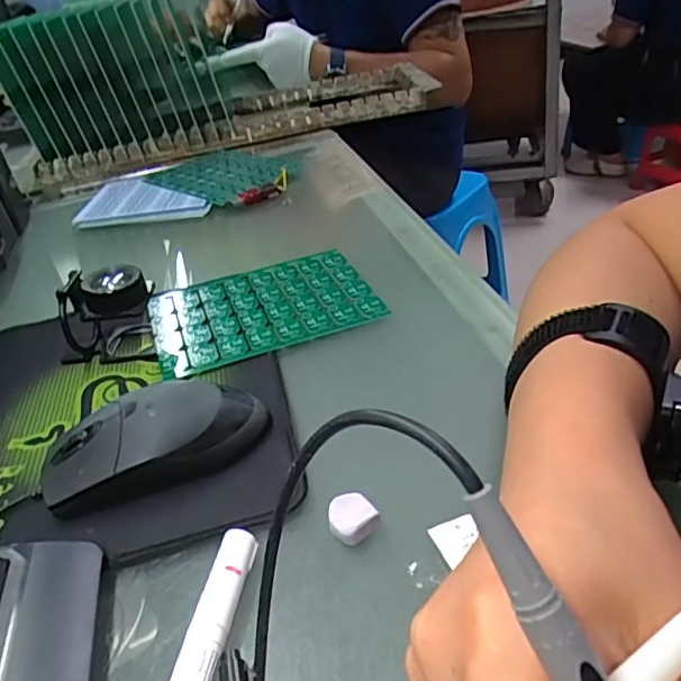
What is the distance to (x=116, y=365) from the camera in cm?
41.3

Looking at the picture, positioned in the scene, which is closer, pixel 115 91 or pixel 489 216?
pixel 115 91

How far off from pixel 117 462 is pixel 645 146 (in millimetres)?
2289

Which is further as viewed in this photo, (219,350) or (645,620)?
(219,350)

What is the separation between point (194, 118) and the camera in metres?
0.758

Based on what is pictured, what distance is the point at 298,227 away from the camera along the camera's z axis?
1.933 feet

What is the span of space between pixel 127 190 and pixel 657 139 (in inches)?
76.28

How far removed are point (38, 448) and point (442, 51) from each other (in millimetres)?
870

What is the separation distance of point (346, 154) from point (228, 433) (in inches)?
17.65

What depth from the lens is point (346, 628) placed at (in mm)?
241

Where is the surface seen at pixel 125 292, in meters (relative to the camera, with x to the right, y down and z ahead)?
(-0.138, -0.031, 0.399)

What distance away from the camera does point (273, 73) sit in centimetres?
97.7

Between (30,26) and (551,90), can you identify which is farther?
(551,90)

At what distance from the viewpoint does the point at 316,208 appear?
2.001ft

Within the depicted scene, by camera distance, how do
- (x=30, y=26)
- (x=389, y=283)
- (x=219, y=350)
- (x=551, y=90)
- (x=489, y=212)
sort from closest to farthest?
(x=219, y=350) < (x=389, y=283) < (x=30, y=26) < (x=489, y=212) < (x=551, y=90)

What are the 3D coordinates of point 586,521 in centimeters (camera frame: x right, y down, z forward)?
(6.1, 4.5, 15.6)

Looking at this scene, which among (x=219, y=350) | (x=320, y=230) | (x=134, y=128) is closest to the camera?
(x=219, y=350)

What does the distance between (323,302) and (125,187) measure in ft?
1.177

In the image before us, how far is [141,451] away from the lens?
29.9 cm

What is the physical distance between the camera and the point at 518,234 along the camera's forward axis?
186.1 cm

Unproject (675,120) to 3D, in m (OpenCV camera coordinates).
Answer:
(1.049, -0.687, 1.953)

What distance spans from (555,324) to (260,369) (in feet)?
0.604

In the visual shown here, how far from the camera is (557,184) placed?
2.037 m
